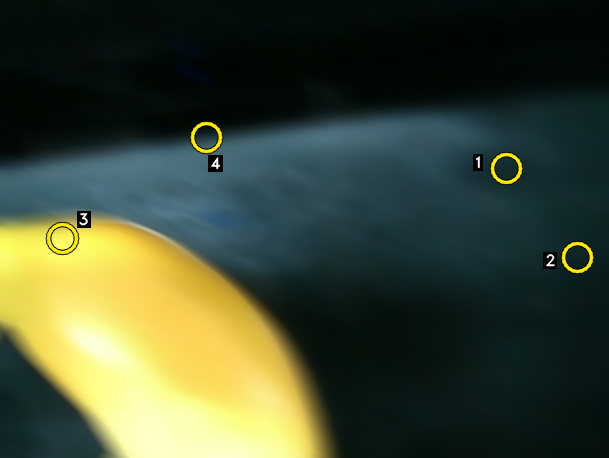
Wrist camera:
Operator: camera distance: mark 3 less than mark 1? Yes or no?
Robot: Yes.
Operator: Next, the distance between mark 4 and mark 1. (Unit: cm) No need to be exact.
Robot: 8
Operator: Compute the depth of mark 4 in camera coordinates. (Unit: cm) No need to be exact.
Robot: 19
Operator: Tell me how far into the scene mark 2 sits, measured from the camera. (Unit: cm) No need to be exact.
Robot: 21
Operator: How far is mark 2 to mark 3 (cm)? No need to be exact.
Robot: 15
